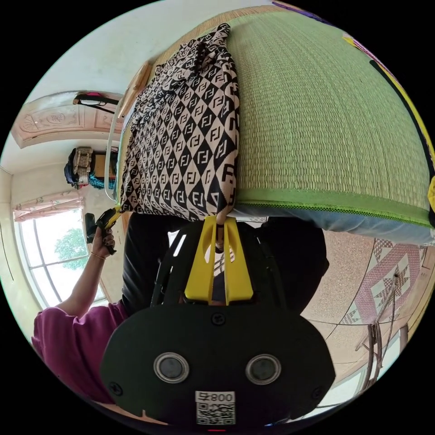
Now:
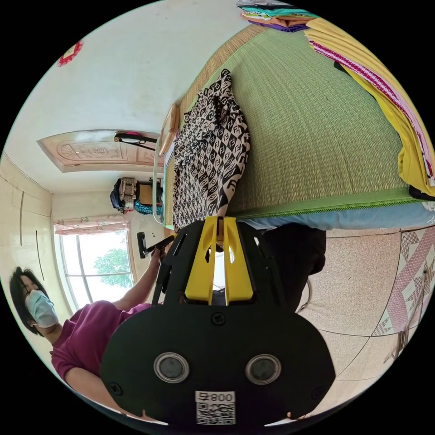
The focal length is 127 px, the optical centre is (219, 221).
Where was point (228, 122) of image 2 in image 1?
[210, 71]
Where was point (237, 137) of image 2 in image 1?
[219, 87]
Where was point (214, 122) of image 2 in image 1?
[191, 68]
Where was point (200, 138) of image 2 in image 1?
[167, 88]
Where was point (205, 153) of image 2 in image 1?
[170, 108]
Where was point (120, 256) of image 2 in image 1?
[79, 236]
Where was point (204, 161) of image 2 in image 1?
[166, 117]
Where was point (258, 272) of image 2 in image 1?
on the gripper
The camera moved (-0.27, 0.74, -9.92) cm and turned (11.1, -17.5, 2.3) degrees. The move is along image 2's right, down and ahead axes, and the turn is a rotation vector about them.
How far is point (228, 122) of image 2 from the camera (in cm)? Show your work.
Same point in image 1: (210, 71)
Lens distortion: too large to triangulate
Depth by eye ≈ 31.5 cm
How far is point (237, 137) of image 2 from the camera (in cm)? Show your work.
Same point in image 1: (219, 87)
Lens distortion: too large to triangulate
Depth by eye ≈ 28.7 cm
